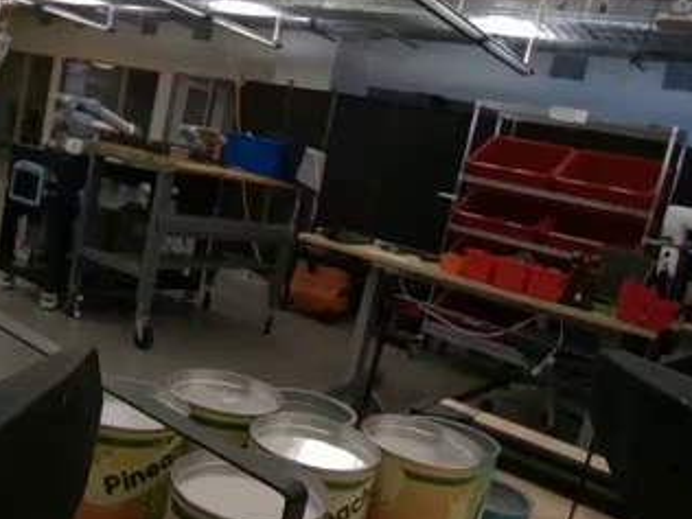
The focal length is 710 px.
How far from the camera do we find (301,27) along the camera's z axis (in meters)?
5.101

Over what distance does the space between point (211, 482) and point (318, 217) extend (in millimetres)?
4038

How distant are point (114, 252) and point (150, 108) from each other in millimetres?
1687

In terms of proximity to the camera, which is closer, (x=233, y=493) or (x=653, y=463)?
(x=653, y=463)

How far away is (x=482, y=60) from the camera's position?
4932 mm

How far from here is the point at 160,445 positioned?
1.107 ft

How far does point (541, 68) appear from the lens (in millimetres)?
4864

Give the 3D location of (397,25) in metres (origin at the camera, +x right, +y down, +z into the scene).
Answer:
(0.349, -1.626, 4.965)

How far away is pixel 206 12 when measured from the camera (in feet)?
16.463

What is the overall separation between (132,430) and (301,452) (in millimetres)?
84

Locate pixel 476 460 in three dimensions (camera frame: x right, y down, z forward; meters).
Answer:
(0.072, 0.112, 0.398)

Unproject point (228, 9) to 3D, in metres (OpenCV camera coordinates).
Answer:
(-0.847, -1.792, 5.052)

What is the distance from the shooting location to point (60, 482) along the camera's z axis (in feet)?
0.287

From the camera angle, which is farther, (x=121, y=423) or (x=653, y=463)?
(x=121, y=423)

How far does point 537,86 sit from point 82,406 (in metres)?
5.076

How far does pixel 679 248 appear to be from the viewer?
2.625 metres

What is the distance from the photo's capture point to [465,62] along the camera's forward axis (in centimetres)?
495.5

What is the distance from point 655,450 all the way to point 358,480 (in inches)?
10.62

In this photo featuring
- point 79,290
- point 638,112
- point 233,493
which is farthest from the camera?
point 638,112

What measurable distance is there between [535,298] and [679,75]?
242.2cm

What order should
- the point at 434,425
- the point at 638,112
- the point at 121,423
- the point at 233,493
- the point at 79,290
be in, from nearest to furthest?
the point at 233,493 → the point at 121,423 → the point at 434,425 → the point at 79,290 → the point at 638,112

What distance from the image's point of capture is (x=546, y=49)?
15.975 feet
